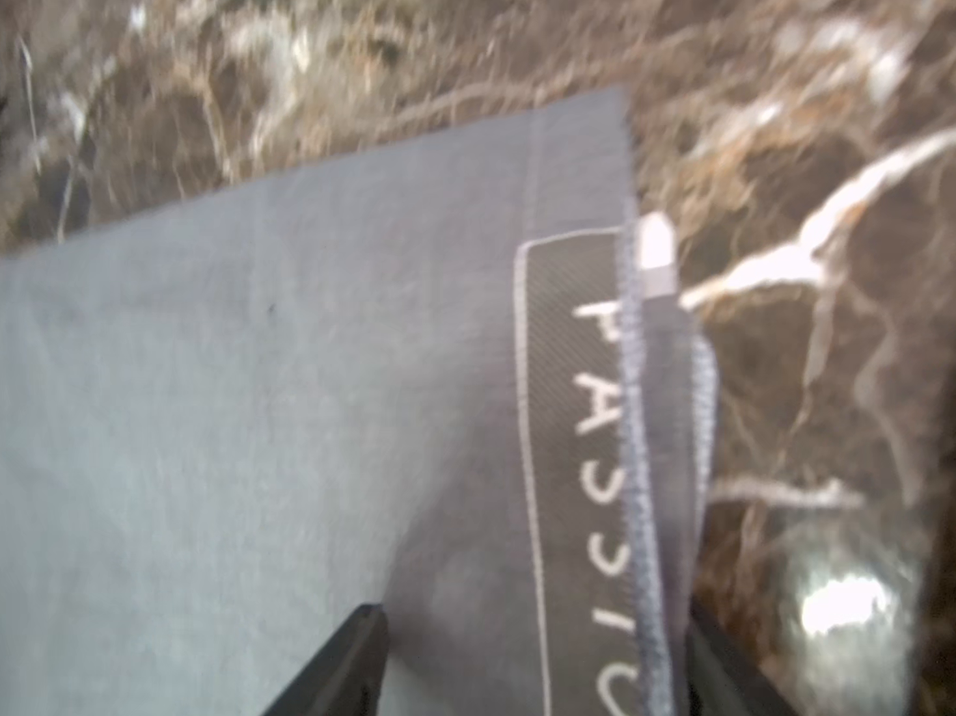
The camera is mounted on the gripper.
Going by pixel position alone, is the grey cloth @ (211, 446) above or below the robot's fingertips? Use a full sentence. In the shot, the grey cloth @ (211, 446) is above the robot's fingertips.
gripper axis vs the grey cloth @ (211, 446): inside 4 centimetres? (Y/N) N.
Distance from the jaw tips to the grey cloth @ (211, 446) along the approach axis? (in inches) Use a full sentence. Depth-wise, along the approach, the grey cloth @ (211, 446) lies in front of the fingers by 1.4 inches.
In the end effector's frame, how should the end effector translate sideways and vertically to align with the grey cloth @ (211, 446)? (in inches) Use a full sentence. The alignment correction needed for the grey cloth @ (211, 446) in the gripper frame is 3.3 inches left and 0.8 inches up.
